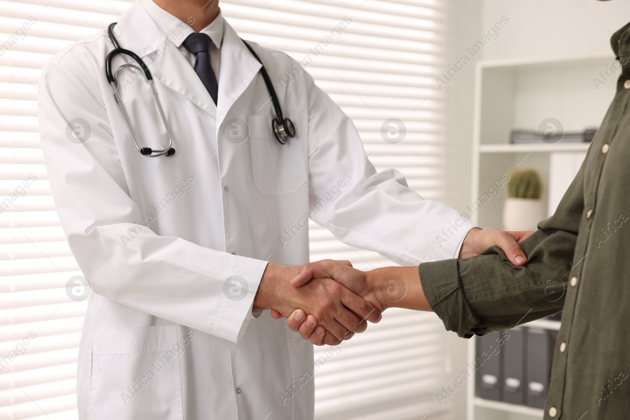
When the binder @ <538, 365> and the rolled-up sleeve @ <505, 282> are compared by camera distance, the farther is the binder.
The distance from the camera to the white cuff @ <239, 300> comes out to 1.6 meters.
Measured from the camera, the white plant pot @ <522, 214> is 2.5 meters away.
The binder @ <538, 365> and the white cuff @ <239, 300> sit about 1.2 meters from each other.
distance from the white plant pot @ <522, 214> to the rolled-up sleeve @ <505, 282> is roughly 0.9 meters
